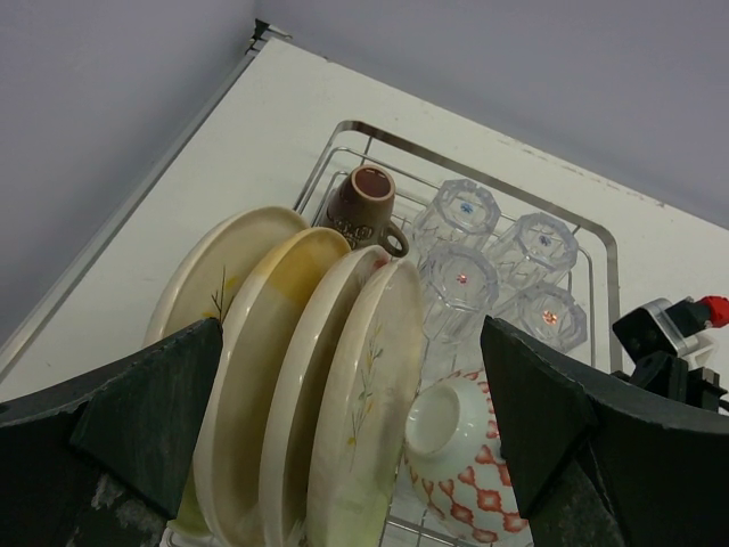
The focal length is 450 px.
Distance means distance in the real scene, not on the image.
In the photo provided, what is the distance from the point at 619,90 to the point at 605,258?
23.1 centimetres

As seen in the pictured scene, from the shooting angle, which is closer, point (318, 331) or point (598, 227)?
point (318, 331)

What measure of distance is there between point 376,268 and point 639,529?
0.765 feet

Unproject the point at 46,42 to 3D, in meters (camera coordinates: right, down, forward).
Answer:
(-0.240, -0.173, 0.324)

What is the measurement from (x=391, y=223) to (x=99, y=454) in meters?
0.36

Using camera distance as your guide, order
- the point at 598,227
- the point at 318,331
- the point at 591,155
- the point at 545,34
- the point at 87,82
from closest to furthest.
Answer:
the point at 318,331 → the point at 87,82 → the point at 545,34 → the point at 598,227 → the point at 591,155

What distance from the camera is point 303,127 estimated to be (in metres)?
0.57

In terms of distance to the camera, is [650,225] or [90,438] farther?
[650,225]

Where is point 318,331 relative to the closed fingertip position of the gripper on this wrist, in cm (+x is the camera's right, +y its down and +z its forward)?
(-1.7, 0.1, 6.2)

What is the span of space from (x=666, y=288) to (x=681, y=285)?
0.03 meters

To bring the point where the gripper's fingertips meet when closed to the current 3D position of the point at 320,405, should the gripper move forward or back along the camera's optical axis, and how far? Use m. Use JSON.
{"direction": "forward", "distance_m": 0.067}

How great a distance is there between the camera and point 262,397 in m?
0.22

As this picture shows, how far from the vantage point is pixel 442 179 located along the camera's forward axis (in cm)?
59.1

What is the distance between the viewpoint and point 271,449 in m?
0.20

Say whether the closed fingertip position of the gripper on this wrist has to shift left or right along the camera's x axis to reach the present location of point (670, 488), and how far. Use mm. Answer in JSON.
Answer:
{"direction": "right", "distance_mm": 47}

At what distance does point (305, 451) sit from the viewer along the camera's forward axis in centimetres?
20.9

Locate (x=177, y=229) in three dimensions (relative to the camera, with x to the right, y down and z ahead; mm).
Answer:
(-199, -48, 452)

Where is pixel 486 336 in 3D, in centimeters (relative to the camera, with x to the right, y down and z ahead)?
(3.7, 1.9, 14.3)

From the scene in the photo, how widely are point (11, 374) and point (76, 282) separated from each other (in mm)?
91

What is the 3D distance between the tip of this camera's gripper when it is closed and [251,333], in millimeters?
83

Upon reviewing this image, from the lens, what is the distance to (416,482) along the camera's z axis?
0.32 m

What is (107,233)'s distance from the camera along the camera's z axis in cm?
43.7

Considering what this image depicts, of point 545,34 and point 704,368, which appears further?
point 545,34

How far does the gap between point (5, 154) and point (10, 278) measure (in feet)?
0.36

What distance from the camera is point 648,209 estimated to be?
0.68m

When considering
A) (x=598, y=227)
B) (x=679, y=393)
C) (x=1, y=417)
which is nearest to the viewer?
(x=1, y=417)

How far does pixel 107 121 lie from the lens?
1.391 feet
